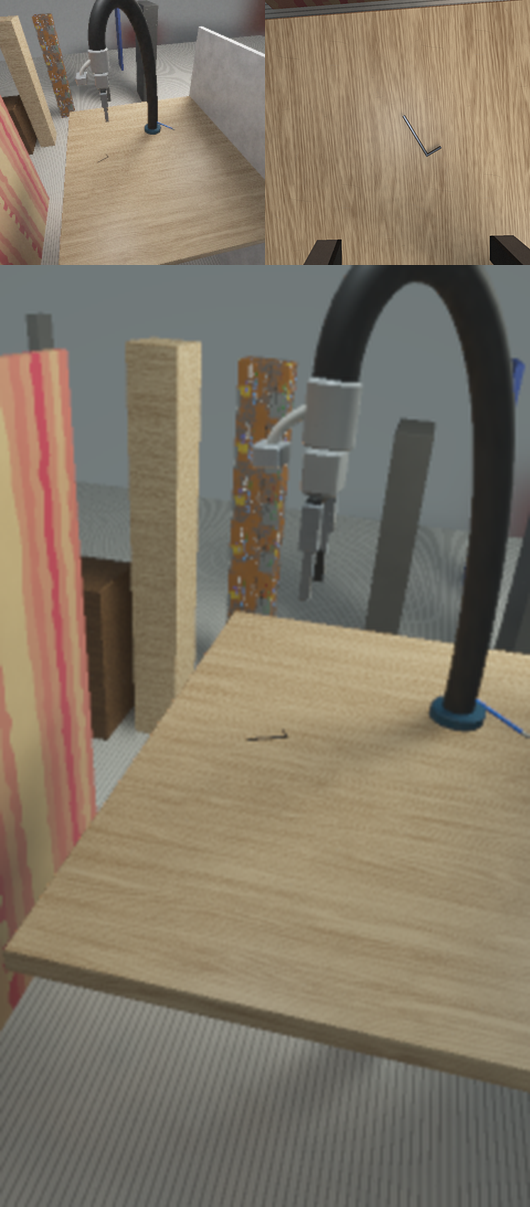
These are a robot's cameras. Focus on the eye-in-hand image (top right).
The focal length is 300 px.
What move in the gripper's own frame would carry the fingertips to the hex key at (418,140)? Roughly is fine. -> Right: 0.03 m, then up: 0.04 m, then forward: 0.25 m.
